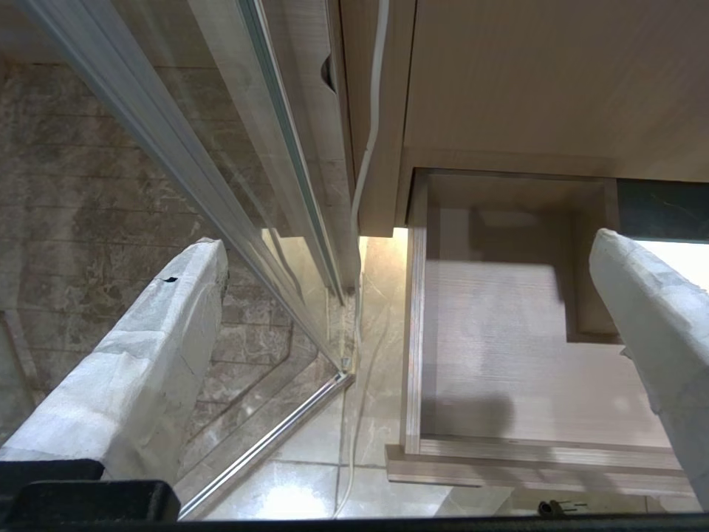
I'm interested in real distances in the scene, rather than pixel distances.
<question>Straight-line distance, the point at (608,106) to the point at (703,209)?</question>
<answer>About 42.1 cm</answer>
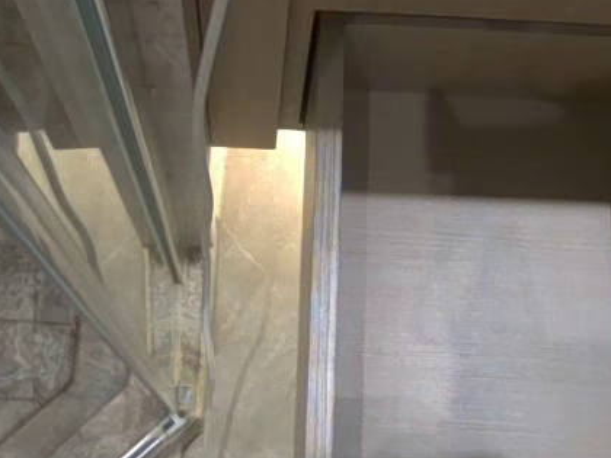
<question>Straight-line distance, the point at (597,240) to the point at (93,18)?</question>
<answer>About 45.0 cm</answer>
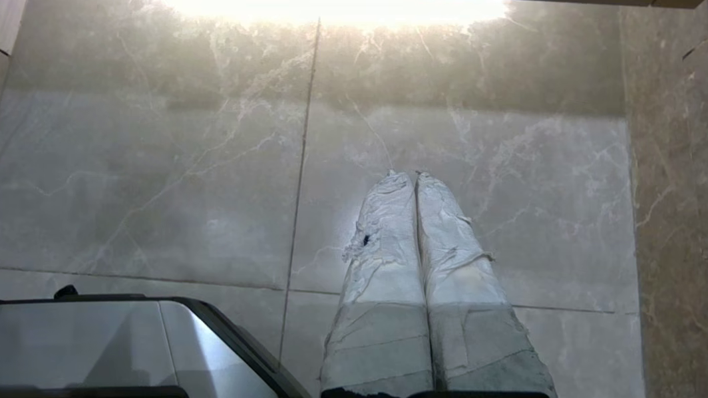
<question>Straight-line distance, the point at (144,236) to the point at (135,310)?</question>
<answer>About 23.4 cm</answer>
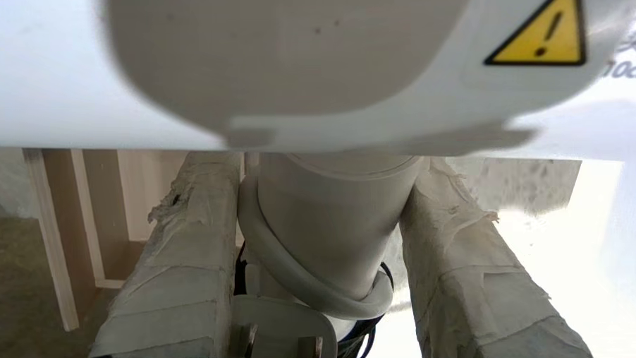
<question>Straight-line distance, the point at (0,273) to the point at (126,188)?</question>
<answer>About 41.8 cm</answer>
